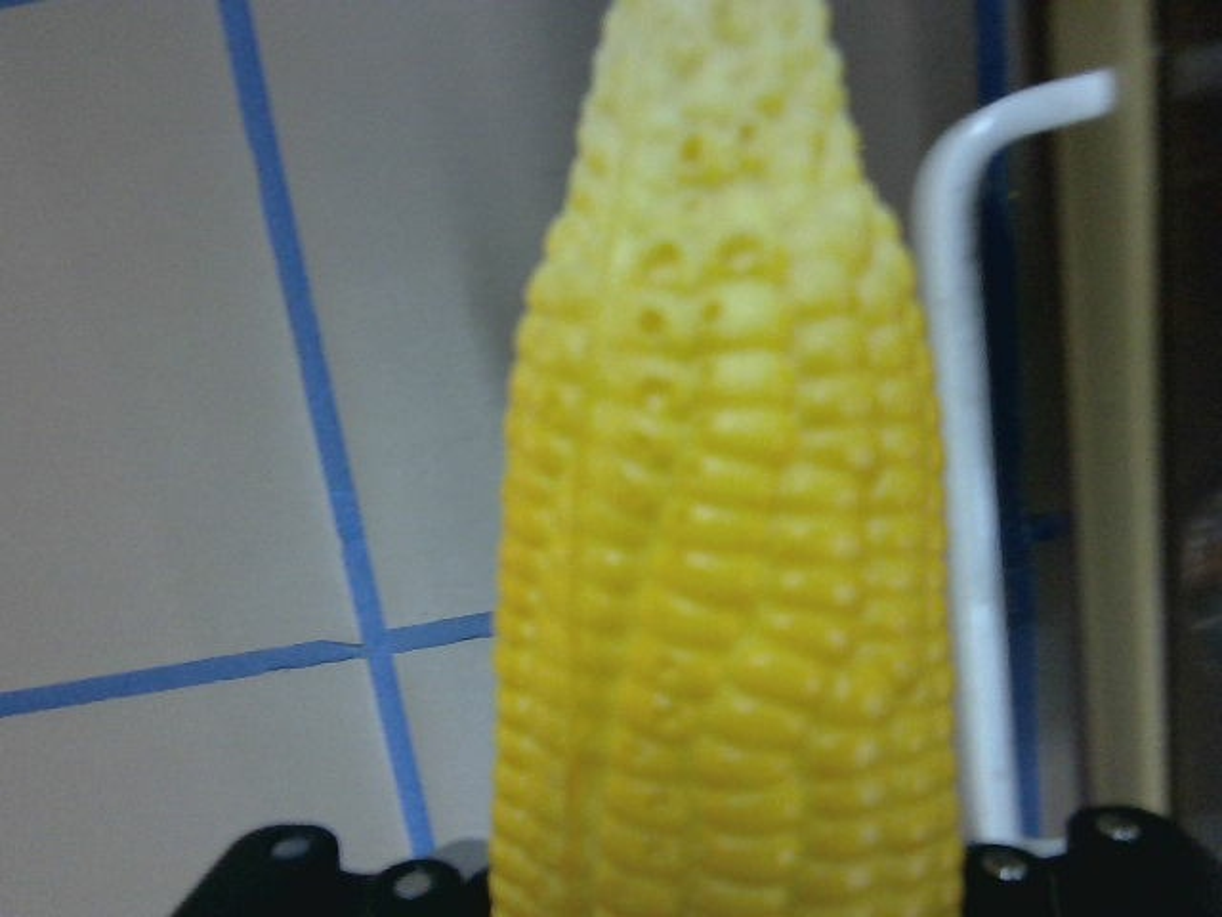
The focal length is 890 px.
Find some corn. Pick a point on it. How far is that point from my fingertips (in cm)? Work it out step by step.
Where the fingertips would meet: at (684, 779), depth: about 16.0 cm
Corn: at (722, 734), depth: about 8.9 cm
Ahead = object depth - fingertip depth = 8.9 - 16.0 = -7.1 cm
Right of the fingertips: about -0.2 cm
Down from the fingertips: about -3.0 cm
Distance = sqrt(ahead^2 + right^2 + down^2) = sqrt((-7.1)^2 + (-0.2)^2 + (-3.0)^2) = 7.7 cm
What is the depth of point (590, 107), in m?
0.093
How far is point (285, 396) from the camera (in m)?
0.294
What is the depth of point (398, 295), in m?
0.286
